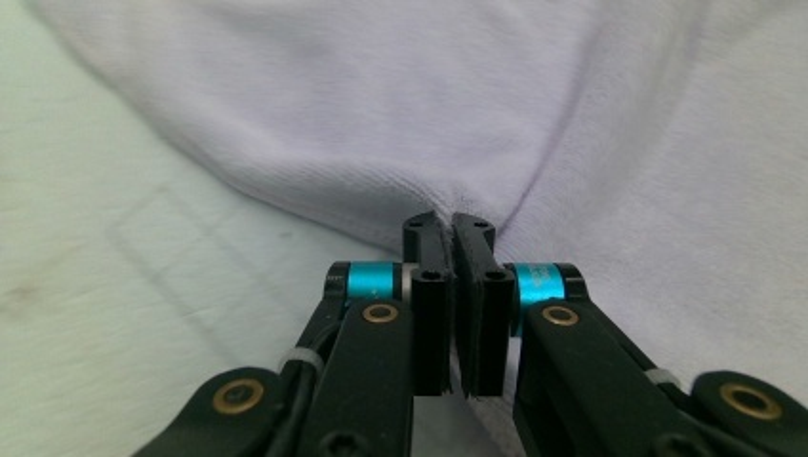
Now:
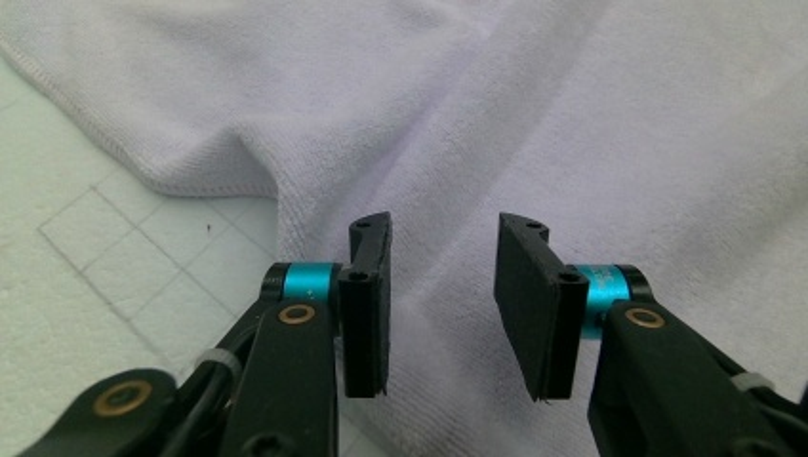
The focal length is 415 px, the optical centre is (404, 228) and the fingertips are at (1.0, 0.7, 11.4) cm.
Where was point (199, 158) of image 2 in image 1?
[278, 161]
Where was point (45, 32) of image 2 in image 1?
[107, 20]
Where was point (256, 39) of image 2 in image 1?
[326, 32]
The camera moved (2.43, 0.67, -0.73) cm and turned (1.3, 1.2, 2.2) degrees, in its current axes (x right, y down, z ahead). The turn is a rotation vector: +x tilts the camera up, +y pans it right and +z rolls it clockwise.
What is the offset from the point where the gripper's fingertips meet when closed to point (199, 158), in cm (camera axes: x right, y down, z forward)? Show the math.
In image 1: (278, 161)
Lens distortion: small
Corrected for the turn = (278, 161) rotated by (-1.3, -1.2, -2.2) degrees = (267, 175)
Parallax in x = 267 - 199 = 68 px
Pixels from centre = 267 - 404 = -137 px
Depth = (focal length * move right - pixels from centre * move ahead) / parallax = (415 * 2.43 - (-137) * (-0.73)) / 68 = (1008.45 - 100.01) / 68 = 908.44 / 68 = 13.4 cm
Right of the camera = (x - centre x) * depth / focal length = (199 - 404) * 13.4 / 415 = -6.6 cm
Down from the camera = (y - centre y) * depth / focal length = (158 - 228) * 13.4 / 415 = -2.3 cm
From the fingertips = (right, down, depth) - fingertips = (-6.6, -2.3, 13.4) - (1.0, 0.7, 11.4) = (-7.6, -3.0, 2.0) cm
Would closing now pinch that exact spot? no
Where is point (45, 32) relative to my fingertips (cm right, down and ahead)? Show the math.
In image 1: (107, 20)
Lens distortion: small
Corrected for the turn = (107, 20) rotated by (-1.3, -1.2, -2.2) degrees = (89, 40)
Parallax in x = 89 - 45 = 44 px
Pixels from centre = 89 - 404 = -315 px
Depth = (focal length * move right - pixels from centre * move ahead) / parallax = (415 * 2.43 - (-315) * (-0.73)) / 44 = (1008.45 - 229.95) / 44 = 778.5 / 44 = 17.7 cm
Right of the camera ~ -15.5 cm
Down from the camera ~ -8.5 cm
From the fingertips = (right, down, depth) - fingertips = (-15.5, -8.5, 17.7) - (1.0, 0.7, 11.4) = (-16.5, -9.2, 6.3) cm
Would closing now pinch that exact spot? no
